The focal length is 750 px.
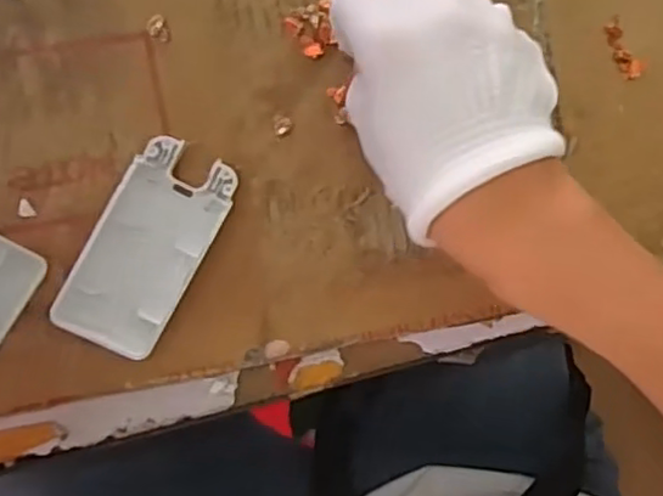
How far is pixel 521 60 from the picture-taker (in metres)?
0.27

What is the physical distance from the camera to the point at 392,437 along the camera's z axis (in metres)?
0.51

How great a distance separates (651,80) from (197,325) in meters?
0.25

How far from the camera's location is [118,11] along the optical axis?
1.143 feet

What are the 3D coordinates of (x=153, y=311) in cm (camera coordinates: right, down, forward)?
(-7.6, 2.7, 35.9)

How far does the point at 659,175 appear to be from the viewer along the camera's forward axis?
0.36m

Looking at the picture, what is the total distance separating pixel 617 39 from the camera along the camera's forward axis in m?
0.34

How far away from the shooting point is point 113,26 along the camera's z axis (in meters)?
0.35

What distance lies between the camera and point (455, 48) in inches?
10.28

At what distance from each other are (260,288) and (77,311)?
7.8 cm

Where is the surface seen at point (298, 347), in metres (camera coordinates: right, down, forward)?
(-0.013, 0.047, 0.372)

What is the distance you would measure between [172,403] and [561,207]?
211 mm

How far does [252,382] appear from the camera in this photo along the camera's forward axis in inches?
15.04

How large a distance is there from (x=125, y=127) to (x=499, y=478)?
0.30m

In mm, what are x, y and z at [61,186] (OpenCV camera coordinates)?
(-118, -29, 364)

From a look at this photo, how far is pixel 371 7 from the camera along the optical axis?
0.28 meters

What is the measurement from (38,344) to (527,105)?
24.0 cm
